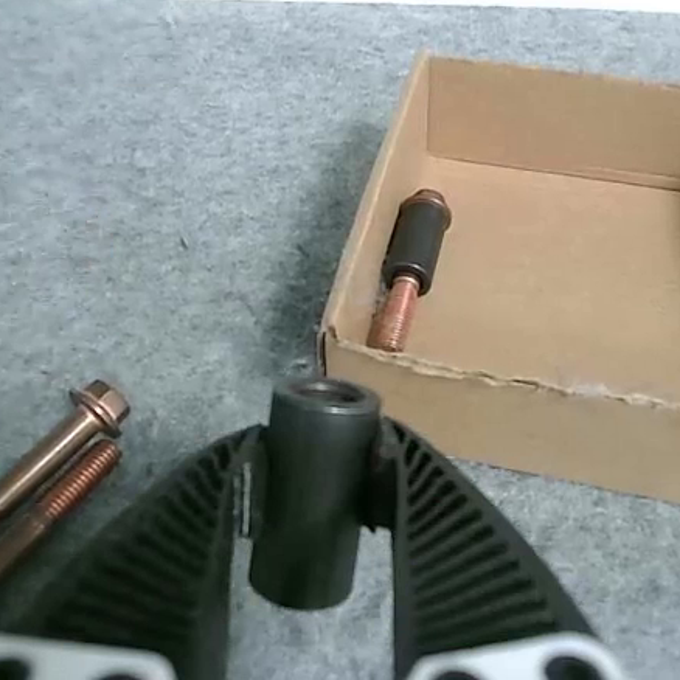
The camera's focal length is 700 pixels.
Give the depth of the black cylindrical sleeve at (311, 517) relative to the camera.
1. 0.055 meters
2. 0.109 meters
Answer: 2.
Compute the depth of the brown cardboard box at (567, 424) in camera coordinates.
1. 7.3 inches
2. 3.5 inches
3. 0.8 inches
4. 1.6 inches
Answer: 1.
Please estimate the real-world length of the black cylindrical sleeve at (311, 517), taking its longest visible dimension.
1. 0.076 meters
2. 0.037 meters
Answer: 2.
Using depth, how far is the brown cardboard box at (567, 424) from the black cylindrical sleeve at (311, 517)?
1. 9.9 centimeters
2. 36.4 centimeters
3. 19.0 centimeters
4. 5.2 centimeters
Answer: 1.
